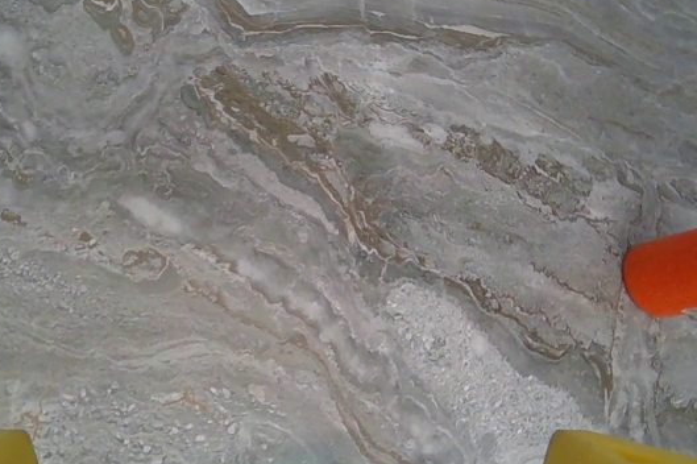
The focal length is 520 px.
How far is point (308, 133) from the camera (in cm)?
30.1
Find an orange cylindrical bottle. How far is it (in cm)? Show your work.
Pixel: (660, 268)
Edges: (660, 239), (660, 317)
Span in pixels = 317 - 239 = 78 px
Physical span: about 5.3 cm
Depth = focal length * physical span / span in pixels = 520 * 5.3 / 78 = 35.3 cm
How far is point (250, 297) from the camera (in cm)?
26.7
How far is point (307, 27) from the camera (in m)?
0.319
